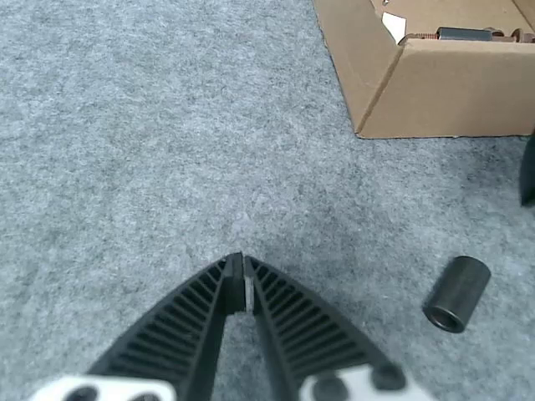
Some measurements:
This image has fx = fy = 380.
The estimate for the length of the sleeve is 3.4 cm.
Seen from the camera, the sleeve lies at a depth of 15.7 cm.
